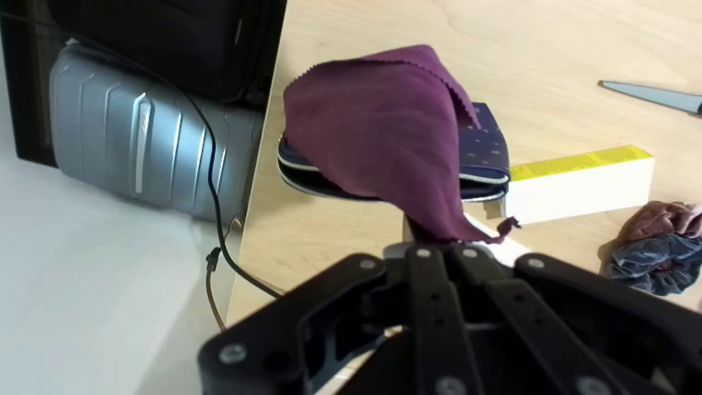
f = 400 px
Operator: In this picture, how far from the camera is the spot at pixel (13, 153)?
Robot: 1.161 metres
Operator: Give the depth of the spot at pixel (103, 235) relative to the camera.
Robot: 1.002 metres
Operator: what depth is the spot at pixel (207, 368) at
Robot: 0.080 metres
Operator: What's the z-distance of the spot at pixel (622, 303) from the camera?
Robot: 0.102 metres
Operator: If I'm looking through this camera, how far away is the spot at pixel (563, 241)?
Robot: 0.453 metres
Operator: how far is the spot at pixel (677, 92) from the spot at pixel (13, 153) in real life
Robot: 1.503 metres
